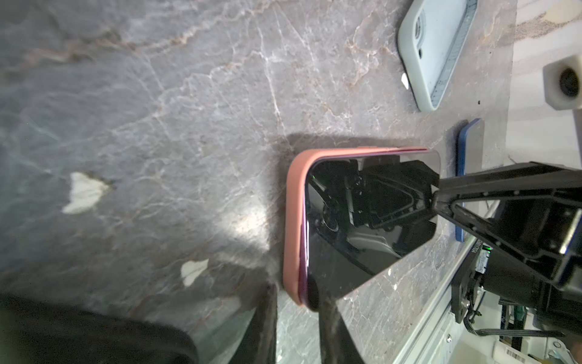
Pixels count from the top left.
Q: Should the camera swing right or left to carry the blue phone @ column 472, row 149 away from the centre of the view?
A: left
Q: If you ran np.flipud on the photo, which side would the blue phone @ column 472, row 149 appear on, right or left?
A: right
